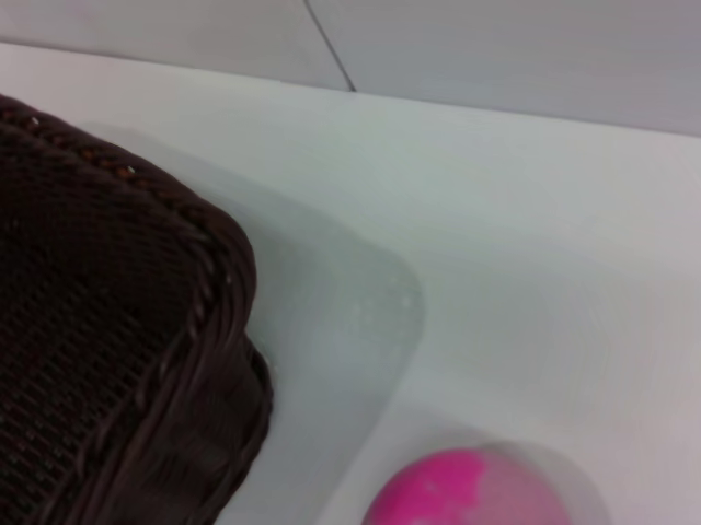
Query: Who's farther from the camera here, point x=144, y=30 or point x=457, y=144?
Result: Point x=144, y=30
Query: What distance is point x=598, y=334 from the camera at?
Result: About 291 millimetres
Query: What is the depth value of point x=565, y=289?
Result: About 305 millimetres
